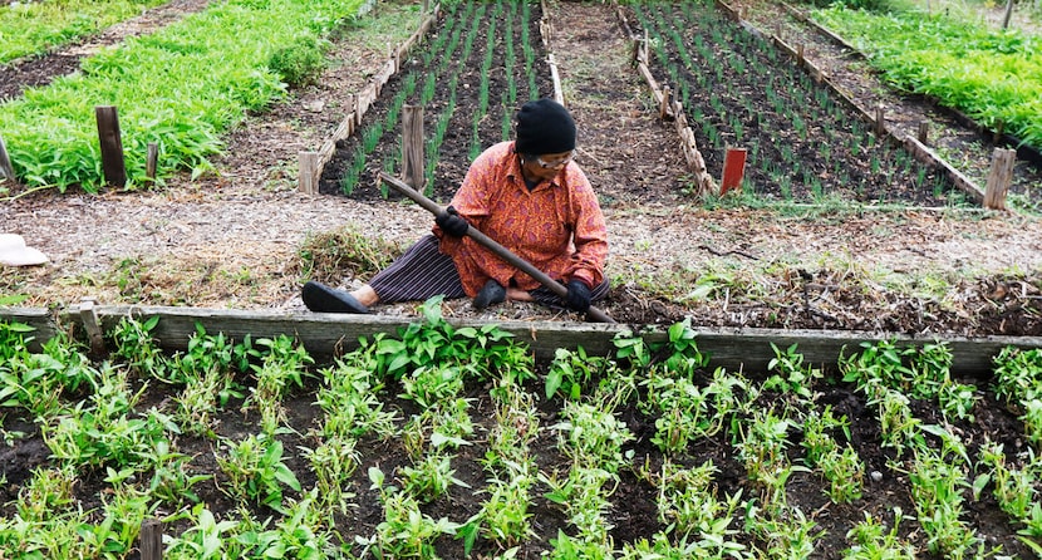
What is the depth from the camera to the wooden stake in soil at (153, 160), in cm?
560.2
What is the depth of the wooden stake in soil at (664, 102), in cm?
752.7
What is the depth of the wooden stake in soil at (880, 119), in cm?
734.8
